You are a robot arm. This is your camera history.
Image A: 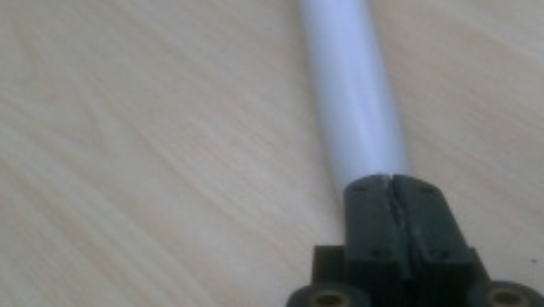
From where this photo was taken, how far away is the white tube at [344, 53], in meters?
0.17
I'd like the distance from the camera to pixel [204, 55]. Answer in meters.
0.20
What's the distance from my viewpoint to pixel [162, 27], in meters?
0.21
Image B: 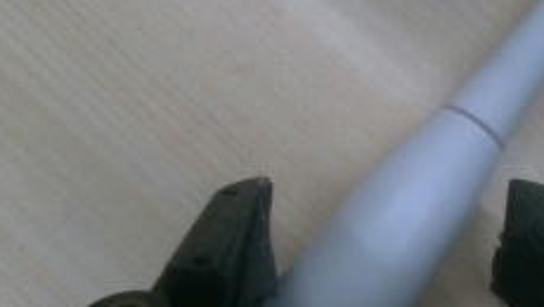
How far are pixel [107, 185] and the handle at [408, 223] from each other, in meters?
0.07
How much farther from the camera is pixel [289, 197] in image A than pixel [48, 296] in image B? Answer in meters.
0.04
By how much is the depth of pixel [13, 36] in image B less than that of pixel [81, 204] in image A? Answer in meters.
0.04
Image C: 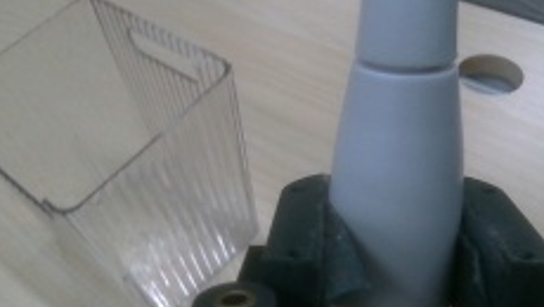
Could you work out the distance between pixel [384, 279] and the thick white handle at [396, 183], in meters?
0.02
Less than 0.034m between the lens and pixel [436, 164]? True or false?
false
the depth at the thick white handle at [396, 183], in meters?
0.08
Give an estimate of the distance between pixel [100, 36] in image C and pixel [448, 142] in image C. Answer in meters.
0.25
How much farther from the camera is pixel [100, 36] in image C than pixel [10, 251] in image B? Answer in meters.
0.16
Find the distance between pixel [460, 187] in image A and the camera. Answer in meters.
0.16
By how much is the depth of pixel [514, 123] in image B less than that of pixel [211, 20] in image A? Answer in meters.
0.10
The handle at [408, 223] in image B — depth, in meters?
0.11
